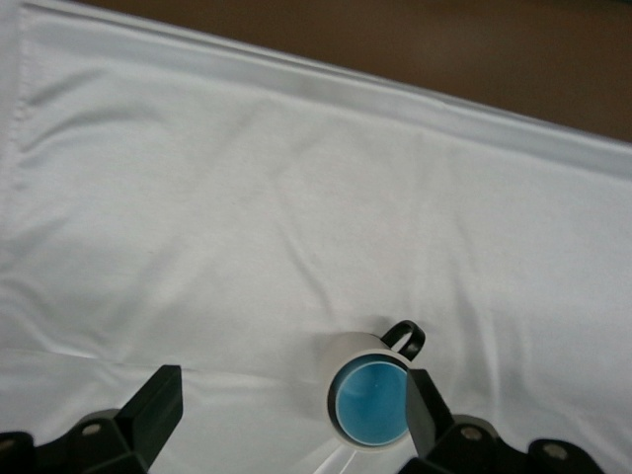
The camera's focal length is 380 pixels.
<question>Gripper-to-blue cup at pixel [370, 405] alignment offset, please. (Unit: inches) Tell me briefly.</question>
<answer>About 2.3 inches right and 4.1 inches down.</answer>
<question>Gripper needs to go left or right to reach the mug at pixel [346, 352]? Tell me briefly.</question>
<answer>Should be right.</answer>
<question>how far till the fingertips are even with the mug at pixel [346, 352]
(Unit: inches) Tell me briefly.</question>
<answer>8.0 inches along the approach axis.</answer>
